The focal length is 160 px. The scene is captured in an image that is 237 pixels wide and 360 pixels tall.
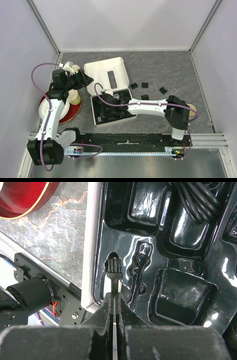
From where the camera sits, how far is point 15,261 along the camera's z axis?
336 millimetres

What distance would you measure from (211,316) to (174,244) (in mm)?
72

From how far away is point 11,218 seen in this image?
0.272 m

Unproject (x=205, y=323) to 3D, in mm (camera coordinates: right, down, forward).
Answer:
(80, 48, 143)

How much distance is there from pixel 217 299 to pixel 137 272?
0.075 metres

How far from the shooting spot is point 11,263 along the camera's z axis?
1.080 ft

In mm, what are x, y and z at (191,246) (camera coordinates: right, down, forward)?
(67, -22, 145)

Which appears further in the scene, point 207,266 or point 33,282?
point 33,282

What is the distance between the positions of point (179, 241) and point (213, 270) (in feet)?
0.131

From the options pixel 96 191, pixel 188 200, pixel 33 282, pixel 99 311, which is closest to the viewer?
pixel 99 311

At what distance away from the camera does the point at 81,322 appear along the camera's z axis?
0.288 m

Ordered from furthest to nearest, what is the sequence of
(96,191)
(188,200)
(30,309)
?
(30,309) → (96,191) → (188,200)

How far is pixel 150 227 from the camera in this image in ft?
0.555

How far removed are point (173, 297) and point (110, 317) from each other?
3.39 inches

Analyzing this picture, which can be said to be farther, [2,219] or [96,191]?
[2,219]

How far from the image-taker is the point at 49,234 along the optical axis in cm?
27.8

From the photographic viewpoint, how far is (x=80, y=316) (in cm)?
28.4

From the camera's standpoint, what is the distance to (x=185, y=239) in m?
0.148

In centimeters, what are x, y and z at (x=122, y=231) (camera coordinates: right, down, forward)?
(0.4, -3.9, 15.6)

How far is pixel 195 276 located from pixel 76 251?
0.614 feet

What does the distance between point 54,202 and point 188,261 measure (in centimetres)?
22.2

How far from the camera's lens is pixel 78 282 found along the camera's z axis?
27.7 centimetres

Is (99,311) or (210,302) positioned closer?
(99,311)
